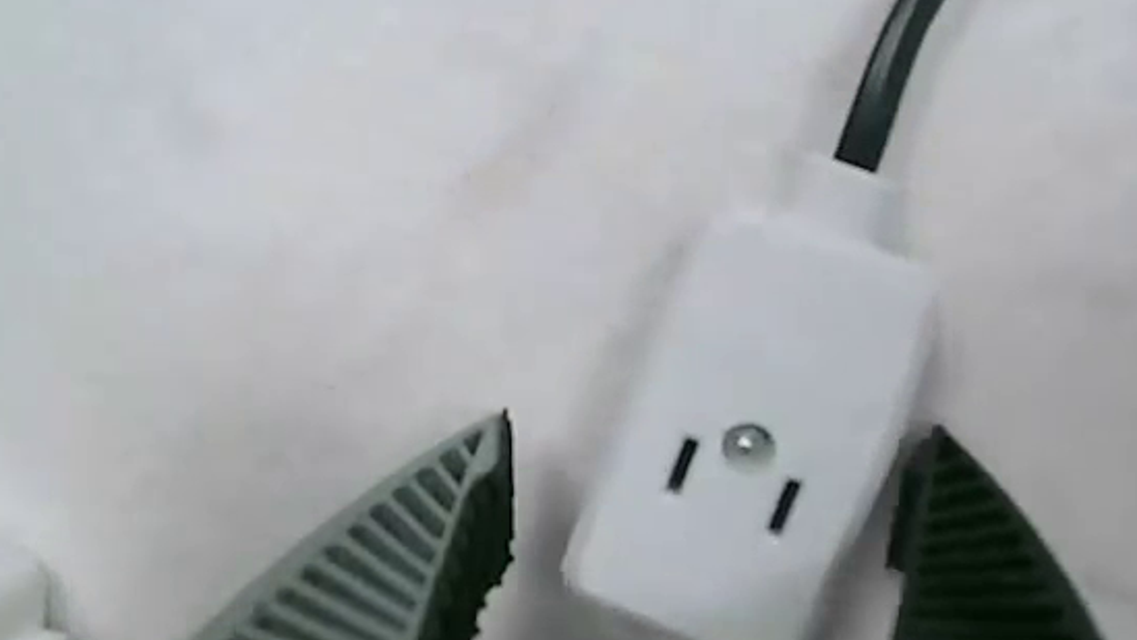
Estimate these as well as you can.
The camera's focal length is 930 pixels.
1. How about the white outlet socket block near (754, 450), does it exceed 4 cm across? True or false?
False.
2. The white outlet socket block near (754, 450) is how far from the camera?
10 cm.
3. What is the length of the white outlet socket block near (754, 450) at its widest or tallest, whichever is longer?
6 cm.
